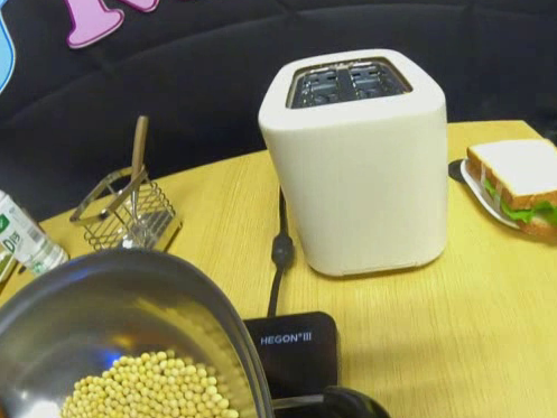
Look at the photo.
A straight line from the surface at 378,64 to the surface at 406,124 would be 163 millimetres long.
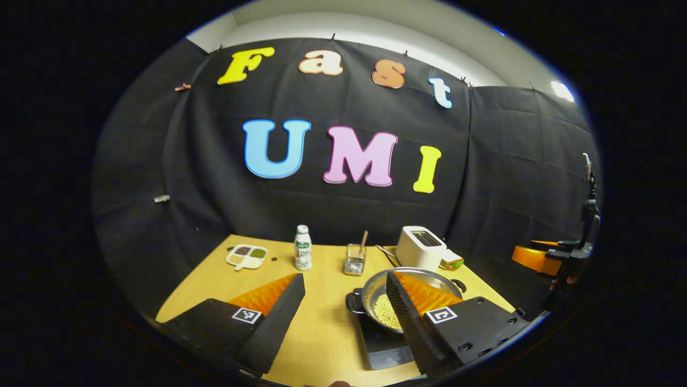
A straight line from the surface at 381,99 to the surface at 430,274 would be 910 millimetres long.
